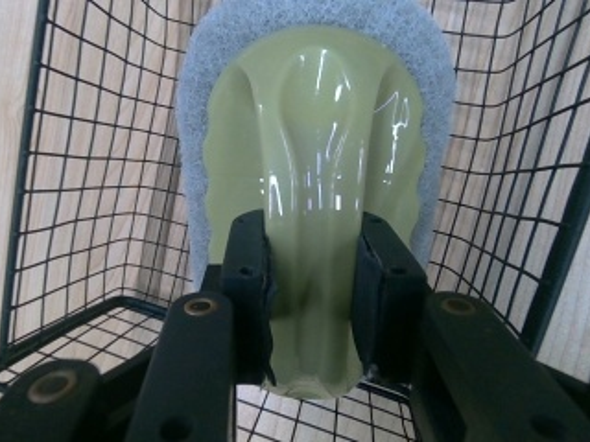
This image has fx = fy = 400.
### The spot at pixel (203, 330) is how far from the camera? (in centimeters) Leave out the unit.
6.6

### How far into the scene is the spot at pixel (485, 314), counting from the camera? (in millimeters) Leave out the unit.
72

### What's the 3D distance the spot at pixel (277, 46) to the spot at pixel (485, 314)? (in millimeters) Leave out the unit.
70

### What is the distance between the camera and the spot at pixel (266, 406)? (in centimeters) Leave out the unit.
19.8

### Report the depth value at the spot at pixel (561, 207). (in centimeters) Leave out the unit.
16.5

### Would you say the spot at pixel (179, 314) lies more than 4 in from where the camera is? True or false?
false

